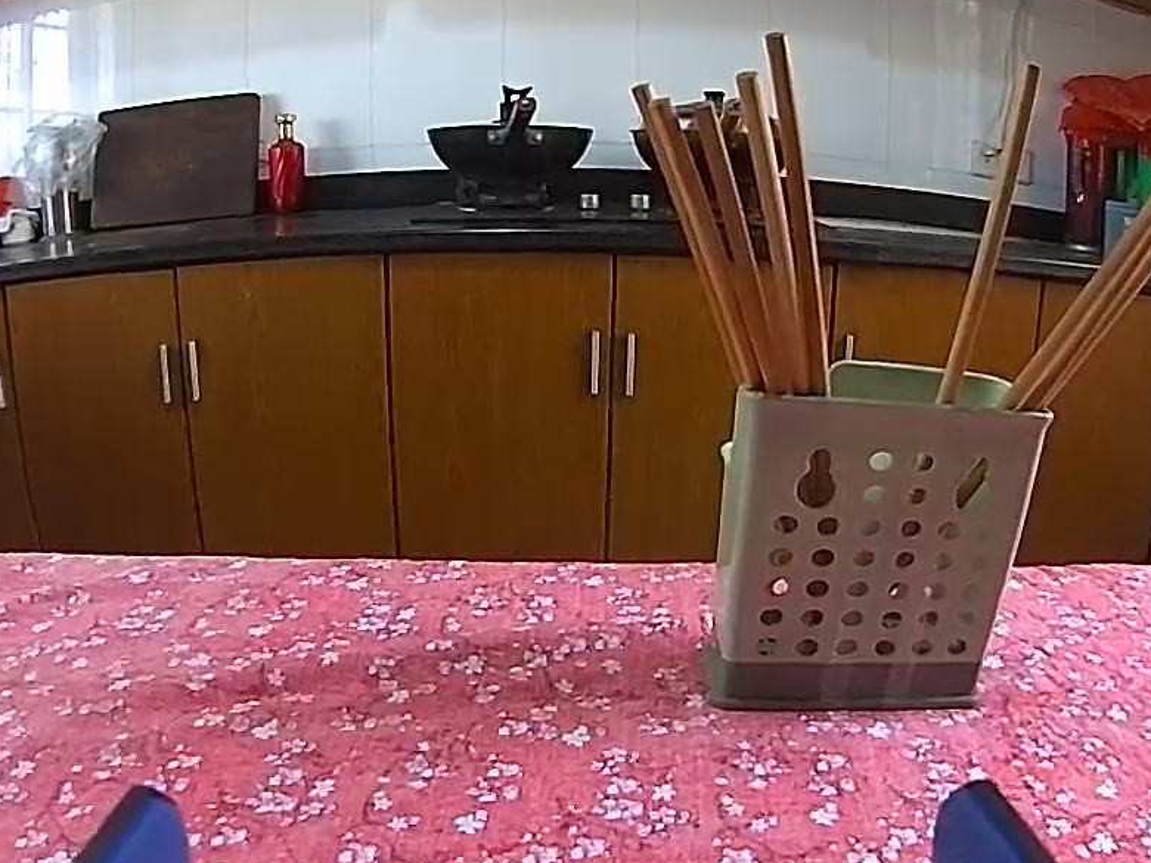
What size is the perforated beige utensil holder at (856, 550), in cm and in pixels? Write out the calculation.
True size ≈ 15.7 cm
Edges: (859, 707), (896, 365)
Size in pixels = √((896 - 859)² + (707 - 365)²) = 344 px
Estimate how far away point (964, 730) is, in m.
0.374
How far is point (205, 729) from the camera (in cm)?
36.5
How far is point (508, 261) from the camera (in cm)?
146.4
